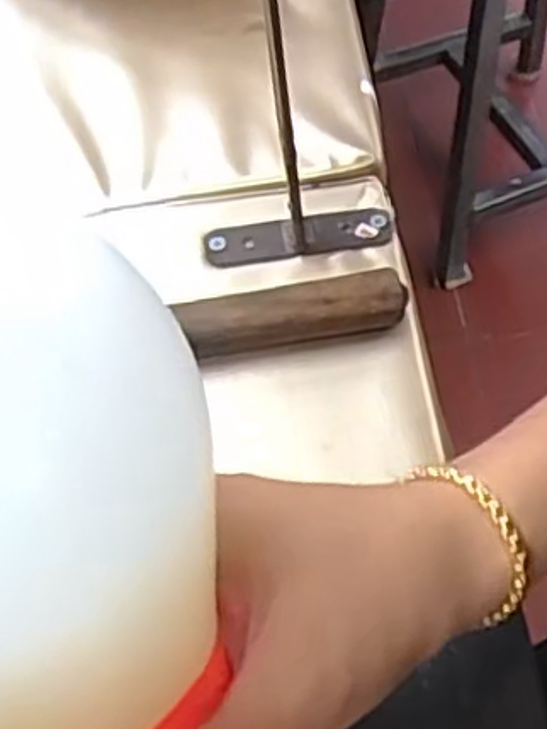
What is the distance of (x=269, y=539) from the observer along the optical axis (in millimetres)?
229

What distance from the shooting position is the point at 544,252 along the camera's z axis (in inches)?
53.54

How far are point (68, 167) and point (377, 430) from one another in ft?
0.662

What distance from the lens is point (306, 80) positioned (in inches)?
19.56

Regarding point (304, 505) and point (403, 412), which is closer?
point (304, 505)

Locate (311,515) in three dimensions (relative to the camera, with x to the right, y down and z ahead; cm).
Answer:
(1.0, 3.5, 24.1)

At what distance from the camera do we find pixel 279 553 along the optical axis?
0.742 feet

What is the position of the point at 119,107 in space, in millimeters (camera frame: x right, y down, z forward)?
(-73, -125, 504)

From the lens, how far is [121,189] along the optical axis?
1.575 ft

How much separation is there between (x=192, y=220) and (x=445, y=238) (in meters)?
0.854

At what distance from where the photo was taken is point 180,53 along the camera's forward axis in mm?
525

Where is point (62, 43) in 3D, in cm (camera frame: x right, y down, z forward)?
(-10.8, -16.8, 54.3)

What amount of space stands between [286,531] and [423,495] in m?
0.045

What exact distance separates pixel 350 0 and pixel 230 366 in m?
0.287

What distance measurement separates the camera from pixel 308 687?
0.206 meters

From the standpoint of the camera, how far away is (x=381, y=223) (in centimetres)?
44.4

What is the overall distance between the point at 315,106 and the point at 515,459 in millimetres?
267

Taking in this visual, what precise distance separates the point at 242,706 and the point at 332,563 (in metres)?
0.040

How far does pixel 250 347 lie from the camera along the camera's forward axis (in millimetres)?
407
